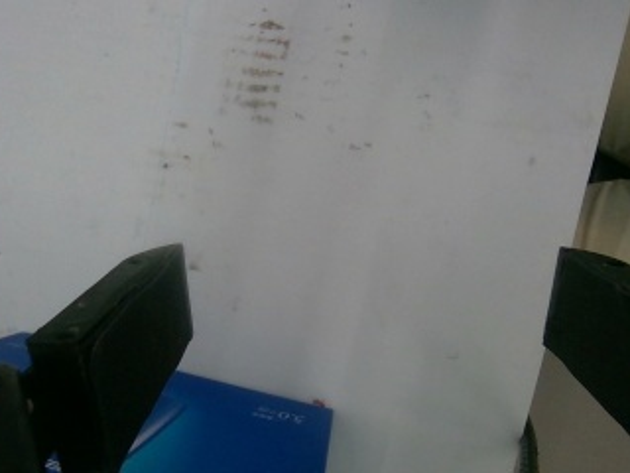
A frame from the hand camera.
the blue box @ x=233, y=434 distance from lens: 10.0 inches
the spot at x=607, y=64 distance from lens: 11.1 inches
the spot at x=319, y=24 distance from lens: 11.8 inches
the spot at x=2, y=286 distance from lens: 13.1 inches
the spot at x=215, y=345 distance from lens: 12.5 inches
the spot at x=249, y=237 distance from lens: 12.3 inches
